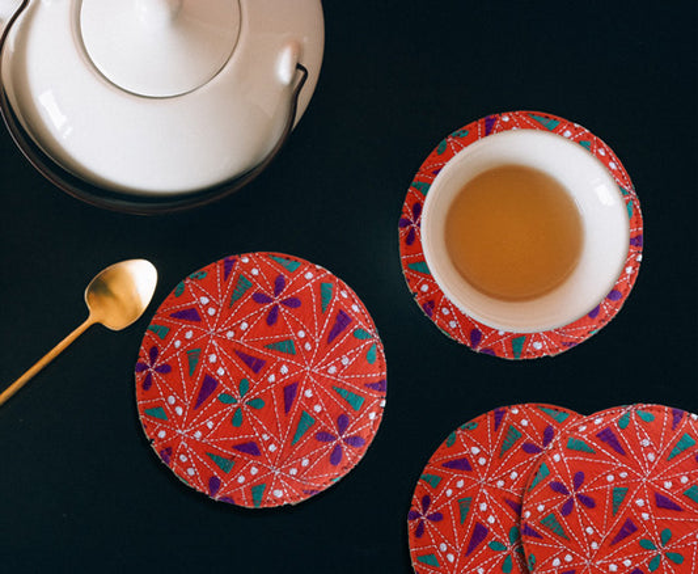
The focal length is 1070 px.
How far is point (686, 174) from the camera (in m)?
0.476
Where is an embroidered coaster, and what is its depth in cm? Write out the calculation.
Location: (262, 379)
Endpoints: (220, 499), (304, 261)
Apparent size = sqrt((304 - 220)^2 + (499 - 261)^2) = 252 px
Physical size ≈ 10.6 cm
Depth = focal length * physical size / apparent size = 1070 * 10.6 / 252 = 45.0 cm
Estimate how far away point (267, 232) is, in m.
0.458
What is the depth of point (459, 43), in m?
0.470
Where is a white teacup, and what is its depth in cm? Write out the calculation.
Location: (592, 216)
Endpoints: (440, 172), (613, 282)
Apparent size = sqrt((613 - 440)^2 + (282 - 172)^2) = 205 px
Physical size ≈ 8.2 cm
Depth = focal length * physical size / apparent size = 1070 * 8.2 / 205 = 42.8 cm
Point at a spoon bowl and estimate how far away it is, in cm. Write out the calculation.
Location: (121, 292)
Endpoints: (93, 319), (151, 264)
Apparent size = sqrt((151 - 93)^2 + (319 - 264)^2) = 80 px
Physical size ≈ 3.3 cm
Depth = focal length * physical size / apparent size = 1070 * 3.3 / 80 = 44.1 cm
